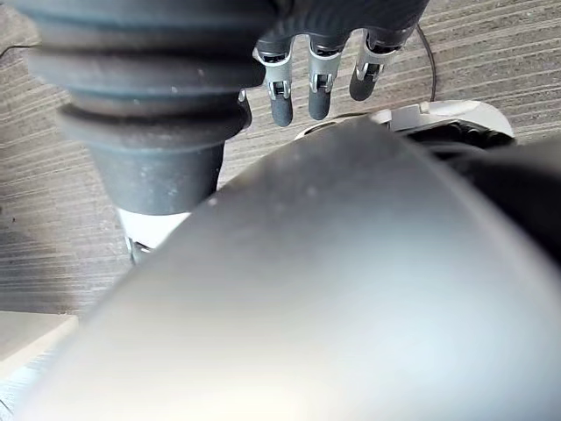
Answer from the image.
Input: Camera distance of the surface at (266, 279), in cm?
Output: 8.7 cm
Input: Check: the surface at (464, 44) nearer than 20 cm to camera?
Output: no
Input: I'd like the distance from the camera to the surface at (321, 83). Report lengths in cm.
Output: 20.1 cm
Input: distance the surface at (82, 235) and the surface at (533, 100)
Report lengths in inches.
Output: 49.8 in
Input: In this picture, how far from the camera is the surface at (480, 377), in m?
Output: 0.070 m
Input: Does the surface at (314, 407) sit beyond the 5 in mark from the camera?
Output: no
